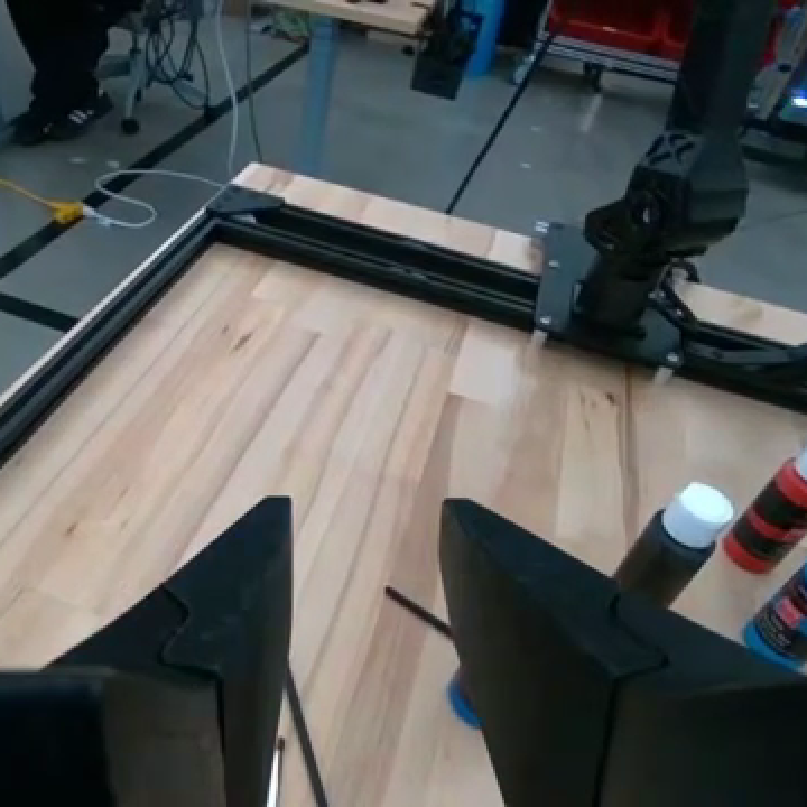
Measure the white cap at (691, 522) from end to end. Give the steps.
True size ≈ 3.2 cm
Edges: (677, 541), (716, 492)
Size in pixels = √((716 - 677)² + (541 - 492)²) = 63 px
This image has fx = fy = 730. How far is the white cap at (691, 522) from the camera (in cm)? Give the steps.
Distance from the camera = focal length · true size / size in pixels = 730 · 3.2 / 63 = 37.1 cm
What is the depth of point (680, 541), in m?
0.37
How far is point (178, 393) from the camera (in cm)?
52.3
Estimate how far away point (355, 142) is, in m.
3.02
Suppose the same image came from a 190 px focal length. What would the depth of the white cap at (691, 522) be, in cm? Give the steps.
Distance from the camera = focal length · true size / size in pixels = 190 · 3.2 / 63 = 9.7 cm
